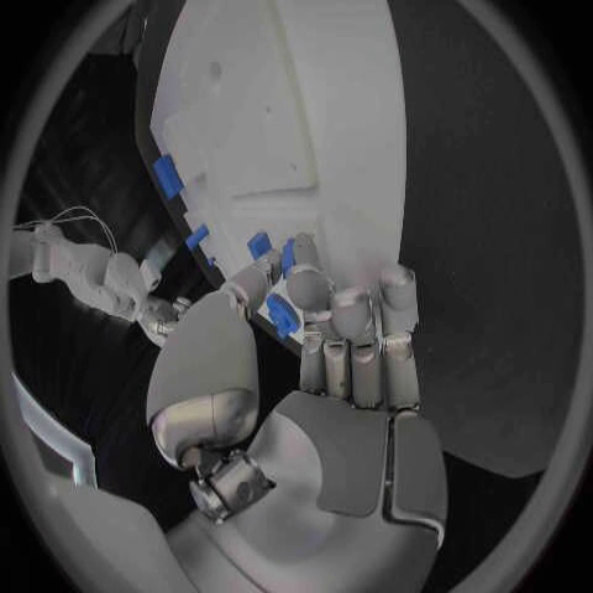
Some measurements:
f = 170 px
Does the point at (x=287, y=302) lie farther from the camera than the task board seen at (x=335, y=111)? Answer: yes
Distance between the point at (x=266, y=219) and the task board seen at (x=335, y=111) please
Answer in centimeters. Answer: around 8.9cm
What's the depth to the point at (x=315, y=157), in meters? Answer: around 0.089m
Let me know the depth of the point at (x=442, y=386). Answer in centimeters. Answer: around 12.8cm
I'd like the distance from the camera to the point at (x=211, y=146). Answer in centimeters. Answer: around 12.3cm
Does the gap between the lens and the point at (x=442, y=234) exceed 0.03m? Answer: yes
